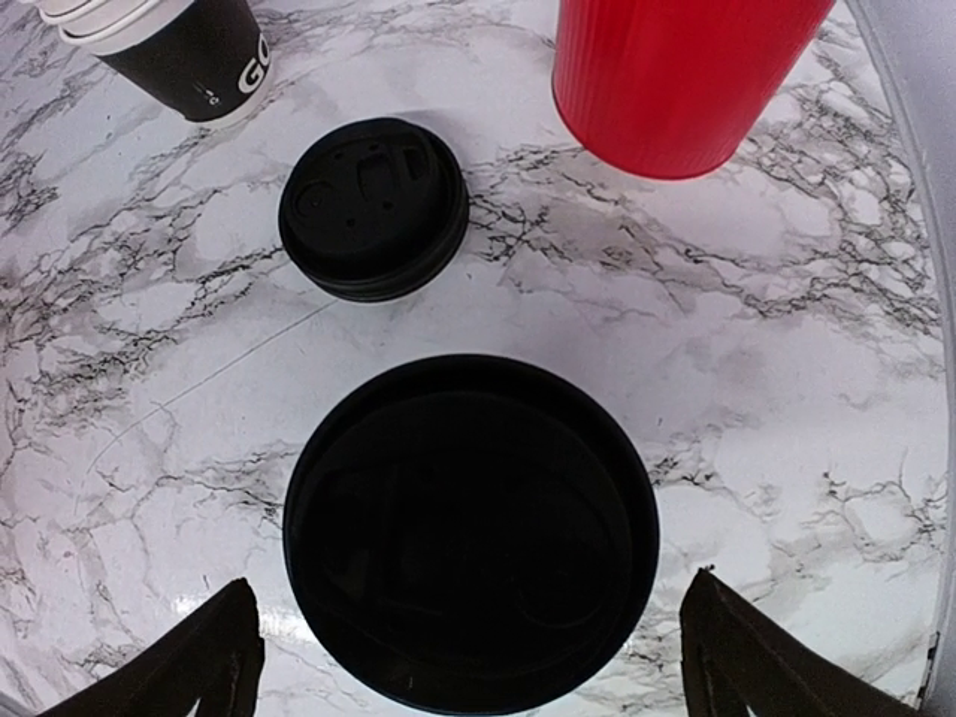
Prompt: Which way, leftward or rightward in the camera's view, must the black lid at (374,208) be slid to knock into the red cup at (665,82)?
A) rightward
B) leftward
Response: A

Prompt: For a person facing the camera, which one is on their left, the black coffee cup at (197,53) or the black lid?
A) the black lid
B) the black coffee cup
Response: A

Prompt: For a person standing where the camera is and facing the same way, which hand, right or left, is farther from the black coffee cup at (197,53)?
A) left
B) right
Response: B

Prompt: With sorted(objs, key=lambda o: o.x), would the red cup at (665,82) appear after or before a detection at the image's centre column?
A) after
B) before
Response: A

